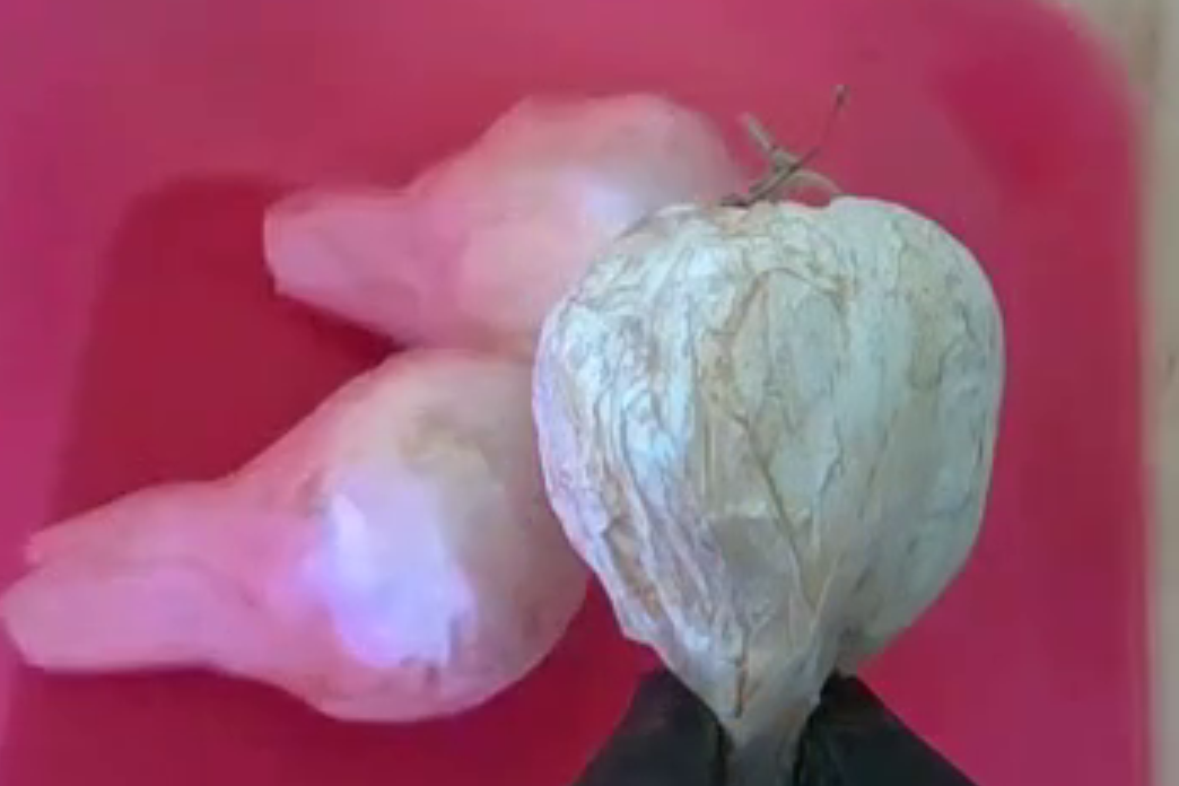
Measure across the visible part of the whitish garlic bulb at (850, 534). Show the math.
True size: about 3.6 cm
Edge pixels: (622, 618), (988, 485)
Size in the image = sqrt((988 - 622)^2 + (618 - 485)^2) = 389 px
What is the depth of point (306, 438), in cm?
12.4
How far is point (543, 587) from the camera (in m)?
0.123
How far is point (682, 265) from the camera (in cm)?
9.5
